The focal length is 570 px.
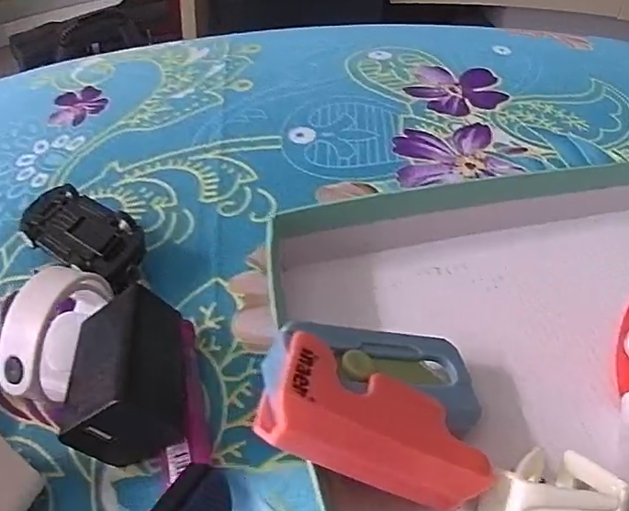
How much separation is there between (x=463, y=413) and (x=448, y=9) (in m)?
1.475

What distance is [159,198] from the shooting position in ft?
0.928

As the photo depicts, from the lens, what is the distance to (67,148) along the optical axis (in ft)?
1.025

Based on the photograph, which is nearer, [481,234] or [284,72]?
[481,234]

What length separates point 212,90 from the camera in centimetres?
34.4

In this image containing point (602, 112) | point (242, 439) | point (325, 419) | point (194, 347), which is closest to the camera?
point (325, 419)

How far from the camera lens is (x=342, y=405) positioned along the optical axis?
14.7 centimetres

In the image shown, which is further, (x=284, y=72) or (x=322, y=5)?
(x=322, y=5)

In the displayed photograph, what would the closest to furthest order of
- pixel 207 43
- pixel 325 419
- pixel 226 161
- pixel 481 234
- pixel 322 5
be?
1. pixel 325 419
2. pixel 481 234
3. pixel 226 161
4. pixel 207 43
5. pixel 322 5

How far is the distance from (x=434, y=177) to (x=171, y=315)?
155 mm

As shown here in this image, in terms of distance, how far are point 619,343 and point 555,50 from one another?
0.905ft

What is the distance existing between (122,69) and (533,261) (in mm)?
301

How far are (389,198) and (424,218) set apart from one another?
0.070 ft

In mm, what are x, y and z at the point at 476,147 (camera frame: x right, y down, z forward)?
(89, -62, 305)

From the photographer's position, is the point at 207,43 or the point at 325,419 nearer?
the point at 325,419

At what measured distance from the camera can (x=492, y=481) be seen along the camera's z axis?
0.149 meters

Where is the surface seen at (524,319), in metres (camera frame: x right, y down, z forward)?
(0.086, 0.026, 0.218)

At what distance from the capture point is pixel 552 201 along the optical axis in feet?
0.825

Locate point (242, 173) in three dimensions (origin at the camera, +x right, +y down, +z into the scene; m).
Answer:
(-0.038, -0.042, 0.292)

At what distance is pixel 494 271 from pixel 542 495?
13.6 centimetres

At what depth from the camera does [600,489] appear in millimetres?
114

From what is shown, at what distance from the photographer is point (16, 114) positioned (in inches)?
13.59

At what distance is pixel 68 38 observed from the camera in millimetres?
937
